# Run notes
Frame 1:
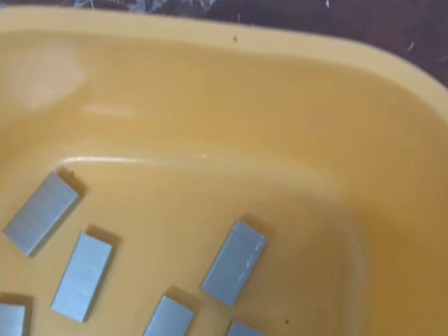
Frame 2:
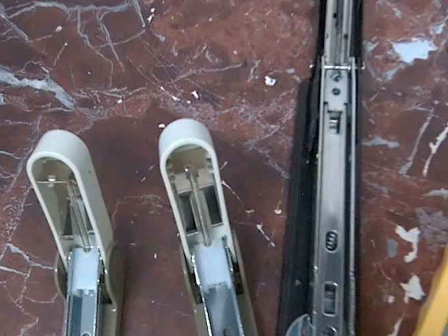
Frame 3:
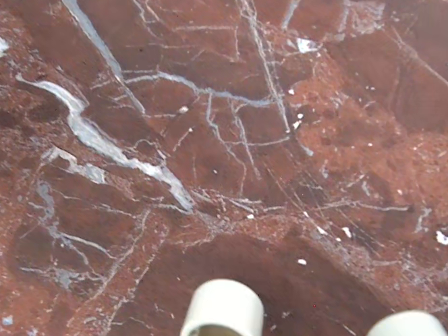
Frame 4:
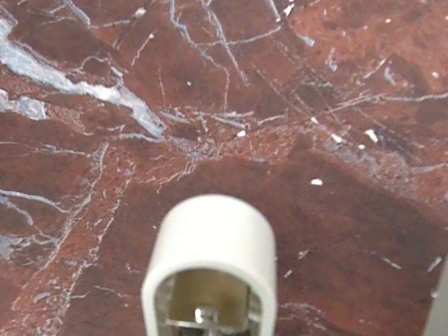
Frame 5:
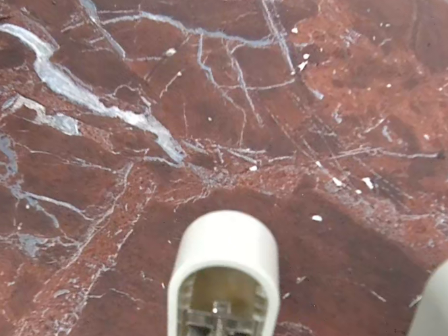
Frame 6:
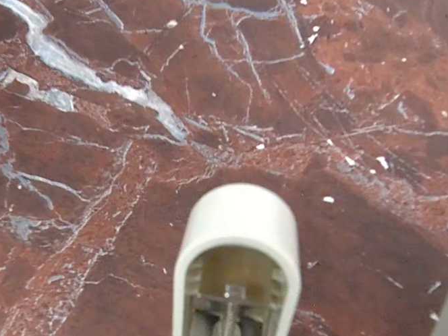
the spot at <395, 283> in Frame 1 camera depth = 6.0 inches.
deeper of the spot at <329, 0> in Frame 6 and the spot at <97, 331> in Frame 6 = The spot at <329, 0> in Frame 6.
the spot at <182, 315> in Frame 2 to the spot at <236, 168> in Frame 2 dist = 3.1 inches.
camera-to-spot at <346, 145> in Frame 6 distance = 6.9 inches.
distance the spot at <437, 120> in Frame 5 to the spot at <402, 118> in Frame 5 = 0.6 inches.
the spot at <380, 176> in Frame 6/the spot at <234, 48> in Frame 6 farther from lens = The spot at <234, 48> in Frame 6.
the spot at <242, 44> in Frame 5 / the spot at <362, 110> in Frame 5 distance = 2.4 inches.
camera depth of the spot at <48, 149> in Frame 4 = 6.5 inches.
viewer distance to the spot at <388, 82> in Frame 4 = 6.9 inches.
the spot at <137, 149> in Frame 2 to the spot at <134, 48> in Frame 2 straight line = 2.5 inches.
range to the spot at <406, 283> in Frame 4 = 5.5 inches.
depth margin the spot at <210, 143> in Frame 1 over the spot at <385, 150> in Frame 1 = 1.0 inches.
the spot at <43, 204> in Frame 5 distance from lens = 6.7 inches.
